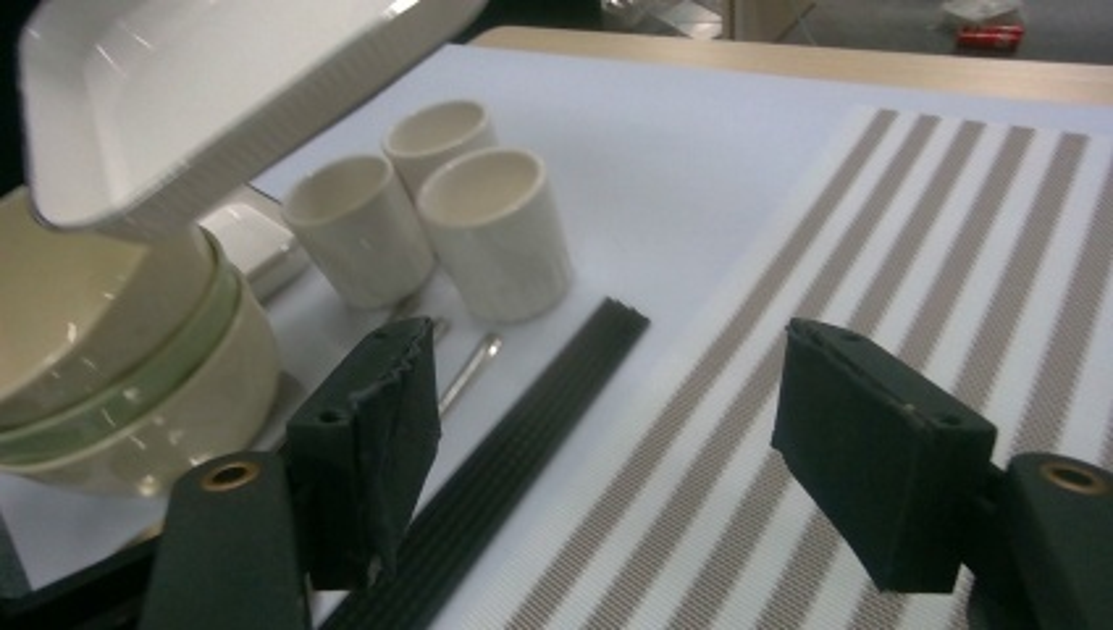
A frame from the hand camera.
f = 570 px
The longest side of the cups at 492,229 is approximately 3.5 in.
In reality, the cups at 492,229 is 2.3 in wide.
